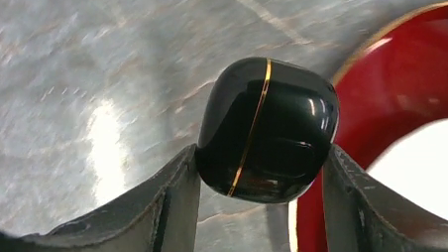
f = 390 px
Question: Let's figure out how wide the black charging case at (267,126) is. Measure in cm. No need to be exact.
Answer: 4 centimetres

